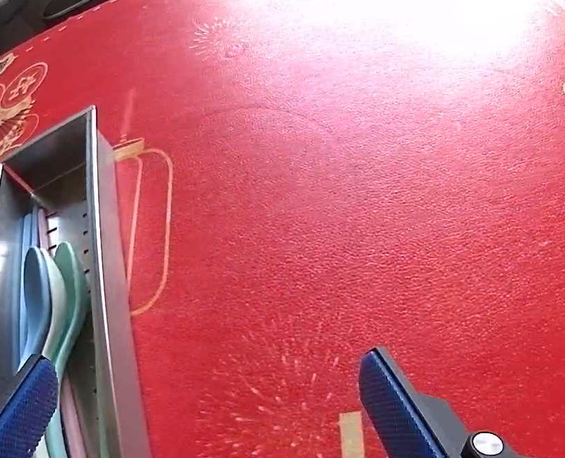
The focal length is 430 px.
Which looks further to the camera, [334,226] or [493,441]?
[334,226]

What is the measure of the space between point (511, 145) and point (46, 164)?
0.325 meters

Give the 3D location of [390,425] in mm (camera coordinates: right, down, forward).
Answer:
(28, 48, 96)

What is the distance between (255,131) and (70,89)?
0.752 feet

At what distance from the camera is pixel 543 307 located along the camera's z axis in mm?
178

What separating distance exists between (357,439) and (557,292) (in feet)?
0.397

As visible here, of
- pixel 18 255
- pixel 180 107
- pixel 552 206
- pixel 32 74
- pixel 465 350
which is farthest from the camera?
pixel 32 74

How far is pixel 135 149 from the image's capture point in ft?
0.974

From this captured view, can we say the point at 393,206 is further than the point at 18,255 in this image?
No

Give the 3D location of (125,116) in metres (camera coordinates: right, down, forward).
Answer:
(-0.125, -0.094, 0.323)

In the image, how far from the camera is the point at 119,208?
10.57 inches

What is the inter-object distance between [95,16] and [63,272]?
1.330 ft

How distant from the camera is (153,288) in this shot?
0.755 feet

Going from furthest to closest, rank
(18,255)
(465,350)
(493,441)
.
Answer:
1. (18,255)
2. (465,350)
3. (493,441)

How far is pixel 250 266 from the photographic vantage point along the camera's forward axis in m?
0.224

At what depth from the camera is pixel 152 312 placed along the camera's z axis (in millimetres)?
222

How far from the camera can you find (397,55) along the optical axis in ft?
0.945

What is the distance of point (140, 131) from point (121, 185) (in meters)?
0.053

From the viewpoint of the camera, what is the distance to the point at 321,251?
0.724 ft

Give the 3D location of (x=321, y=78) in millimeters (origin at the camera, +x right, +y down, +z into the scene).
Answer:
(30, -106, 291)

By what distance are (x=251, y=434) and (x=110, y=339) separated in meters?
0.078

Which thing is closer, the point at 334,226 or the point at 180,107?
the point at 334,226

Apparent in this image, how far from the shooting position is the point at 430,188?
0.739ft
